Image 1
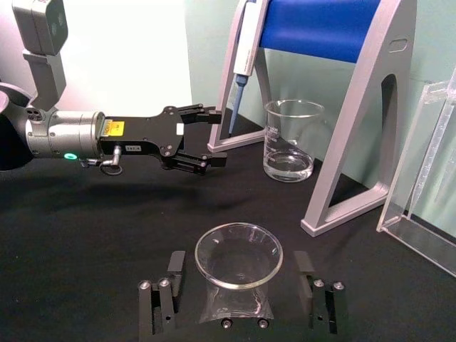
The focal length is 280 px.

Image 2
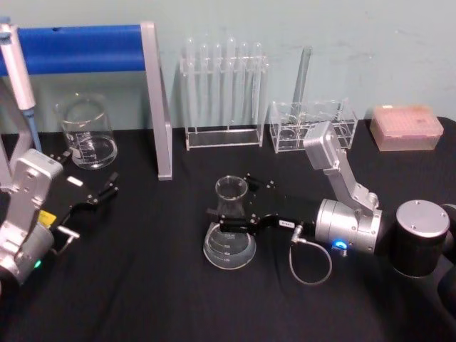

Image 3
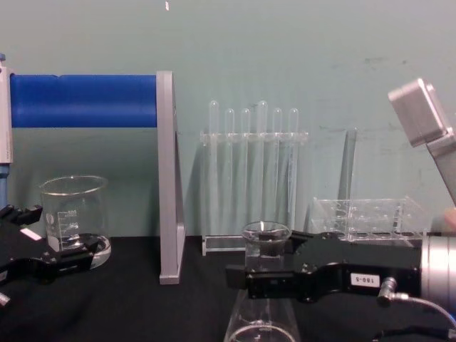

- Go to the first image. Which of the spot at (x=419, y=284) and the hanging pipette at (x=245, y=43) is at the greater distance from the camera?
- the hanging pipette at (x=245, y=43)
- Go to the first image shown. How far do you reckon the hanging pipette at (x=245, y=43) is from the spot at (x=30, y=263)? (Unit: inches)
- about 16.4 inches
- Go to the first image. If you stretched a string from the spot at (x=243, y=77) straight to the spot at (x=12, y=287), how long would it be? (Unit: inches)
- about 15.9 inches
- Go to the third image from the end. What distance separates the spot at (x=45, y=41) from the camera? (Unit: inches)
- about 8.9 inches
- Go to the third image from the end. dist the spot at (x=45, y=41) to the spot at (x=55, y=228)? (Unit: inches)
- about 10.0 inches
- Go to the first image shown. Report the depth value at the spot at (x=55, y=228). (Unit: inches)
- about 15.0 inches
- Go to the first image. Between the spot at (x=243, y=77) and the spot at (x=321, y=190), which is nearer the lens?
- the spot at (x=321, y=190)
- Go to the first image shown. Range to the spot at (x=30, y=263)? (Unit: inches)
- about 12.9 inches
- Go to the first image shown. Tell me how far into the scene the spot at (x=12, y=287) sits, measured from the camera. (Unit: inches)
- about 11.8 inches
